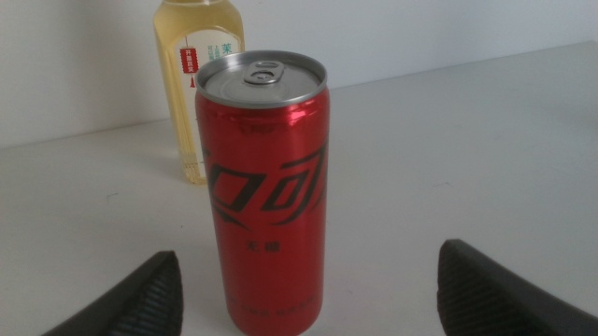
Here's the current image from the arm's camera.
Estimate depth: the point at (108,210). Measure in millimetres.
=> 335 millimetres.
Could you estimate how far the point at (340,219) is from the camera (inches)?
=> 13 inches.
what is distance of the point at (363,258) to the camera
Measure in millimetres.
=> 290 millimetres.
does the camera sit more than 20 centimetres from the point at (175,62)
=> Yes.
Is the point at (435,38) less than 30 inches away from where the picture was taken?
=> Yes.
